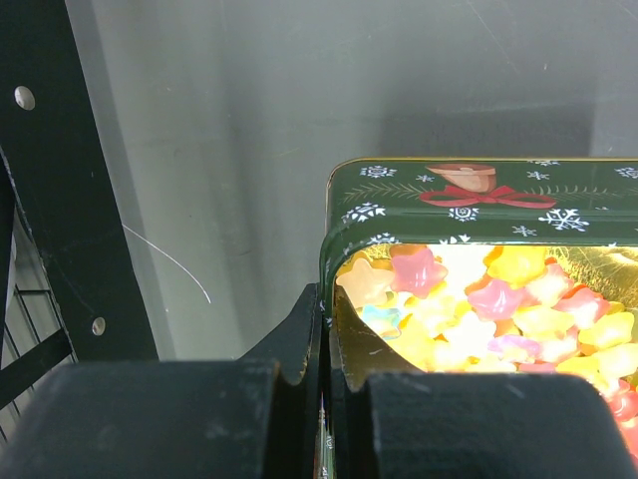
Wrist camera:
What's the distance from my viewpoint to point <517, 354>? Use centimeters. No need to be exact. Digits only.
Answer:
16
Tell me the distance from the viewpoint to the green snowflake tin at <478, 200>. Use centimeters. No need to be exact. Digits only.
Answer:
11
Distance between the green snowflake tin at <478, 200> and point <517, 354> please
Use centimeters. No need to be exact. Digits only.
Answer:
9
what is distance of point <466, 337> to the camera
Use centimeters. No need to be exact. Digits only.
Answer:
16
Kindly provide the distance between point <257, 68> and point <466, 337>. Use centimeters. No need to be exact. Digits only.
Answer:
16
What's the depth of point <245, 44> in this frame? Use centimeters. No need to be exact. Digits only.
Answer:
18
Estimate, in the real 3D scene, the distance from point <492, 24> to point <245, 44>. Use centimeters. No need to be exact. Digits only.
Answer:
12
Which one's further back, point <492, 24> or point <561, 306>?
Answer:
point <492, 24>
